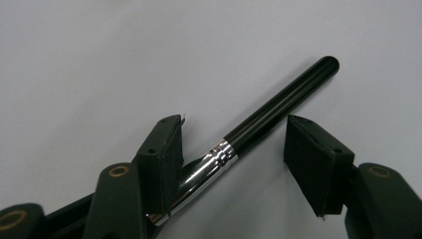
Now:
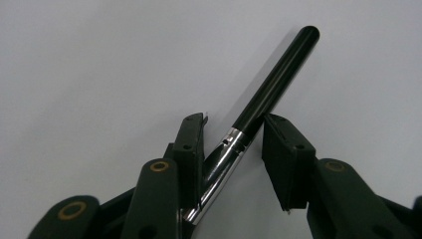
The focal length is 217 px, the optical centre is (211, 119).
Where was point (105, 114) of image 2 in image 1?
[117, 153]
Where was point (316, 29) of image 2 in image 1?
[335, 59]
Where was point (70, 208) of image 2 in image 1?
on the gripper
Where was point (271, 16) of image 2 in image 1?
[284, 45]
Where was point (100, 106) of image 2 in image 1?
[111, 144]
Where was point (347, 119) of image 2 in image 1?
[375, 152]
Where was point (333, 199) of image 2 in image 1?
on the gripper
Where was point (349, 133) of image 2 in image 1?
hidden
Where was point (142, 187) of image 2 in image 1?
on the gripper
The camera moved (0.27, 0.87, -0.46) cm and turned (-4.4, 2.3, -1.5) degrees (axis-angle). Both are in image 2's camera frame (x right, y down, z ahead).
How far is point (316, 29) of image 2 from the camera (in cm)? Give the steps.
Match in image 1: (335, 59)
Lens distortion: small
Corrected for the turn = (335, 59) rotated by (4.4, -2.3, 1.5) degrees = (328, 45)
Disparity in y = 45 - 29 = 16 px
Pixels from centre = 45 - 119 = -74 px
Depth = (focal length × move down - pixels from centre × move ahead) / disparity = (217 × 0.87 - (-74) × (-0.46)) / 16 = (188.79 - 34.04) / 16 = 154.75 / 16 = 9.7 cm
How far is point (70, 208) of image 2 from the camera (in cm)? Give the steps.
Match in image 1: it moves with the camera, so can't triangulate
Depth ≈ 5.6 cm
